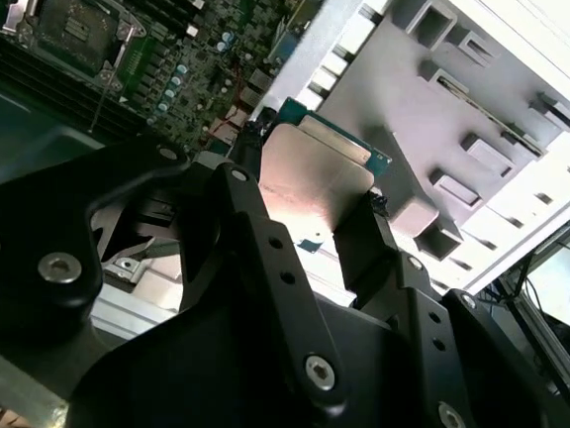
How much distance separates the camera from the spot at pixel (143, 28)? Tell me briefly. 328 millimetres.
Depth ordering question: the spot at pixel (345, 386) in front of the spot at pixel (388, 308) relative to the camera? Yep
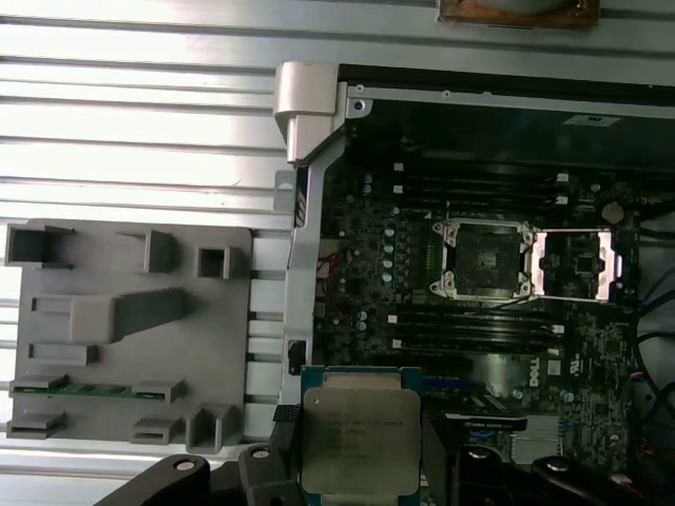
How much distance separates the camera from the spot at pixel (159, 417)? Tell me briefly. 392 millimetres.
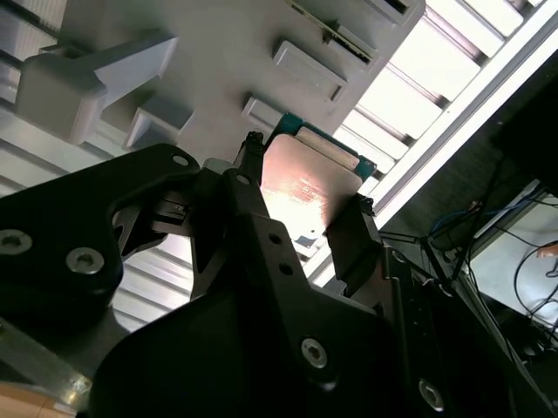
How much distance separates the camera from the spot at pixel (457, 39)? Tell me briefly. 256 millimetres.
